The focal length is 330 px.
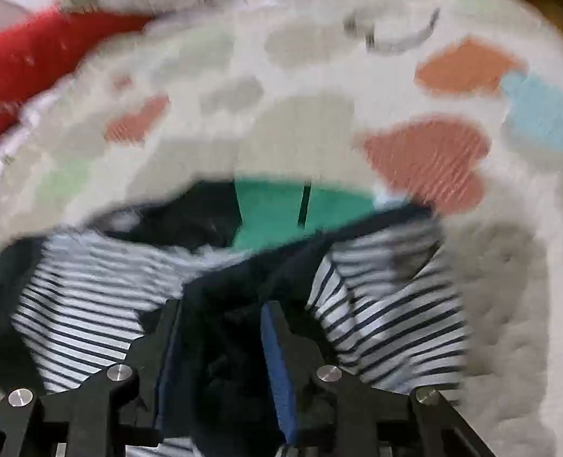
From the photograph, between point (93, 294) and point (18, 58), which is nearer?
point (93, 294)

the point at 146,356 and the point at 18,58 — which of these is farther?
the point at 18,58

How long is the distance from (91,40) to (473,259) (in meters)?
0.780

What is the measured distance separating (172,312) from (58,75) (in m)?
0.736

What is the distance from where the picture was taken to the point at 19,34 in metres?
0.473

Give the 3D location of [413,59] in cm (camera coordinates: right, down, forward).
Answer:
(11.5, -13.5, 23.3)

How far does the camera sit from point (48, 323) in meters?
0.164

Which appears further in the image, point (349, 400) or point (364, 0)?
point (364, 0)

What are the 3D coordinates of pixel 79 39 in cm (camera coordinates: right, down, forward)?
(-42.6, -42.4, 54.4)

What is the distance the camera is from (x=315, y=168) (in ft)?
0.628

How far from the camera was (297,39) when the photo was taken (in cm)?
31.2

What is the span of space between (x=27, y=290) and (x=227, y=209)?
0.502ft

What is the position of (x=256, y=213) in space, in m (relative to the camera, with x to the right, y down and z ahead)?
(-0.013, -0.008, 0.181)

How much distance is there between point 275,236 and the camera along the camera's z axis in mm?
169

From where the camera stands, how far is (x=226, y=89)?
282 millimetres

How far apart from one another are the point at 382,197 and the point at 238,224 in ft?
0.258

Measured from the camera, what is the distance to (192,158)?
0.230 metres

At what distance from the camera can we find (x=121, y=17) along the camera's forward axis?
56.9cm

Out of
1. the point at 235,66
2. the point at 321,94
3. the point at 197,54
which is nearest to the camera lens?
the point at 321,94

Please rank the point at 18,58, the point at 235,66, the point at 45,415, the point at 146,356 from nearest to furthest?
the point at 45,415 → the point at 146,356 → the point at 235,66 → the point at 18,58

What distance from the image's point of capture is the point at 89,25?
54.2 cm

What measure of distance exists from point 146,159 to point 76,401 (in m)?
0.223

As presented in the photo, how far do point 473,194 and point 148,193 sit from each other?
0.206 m
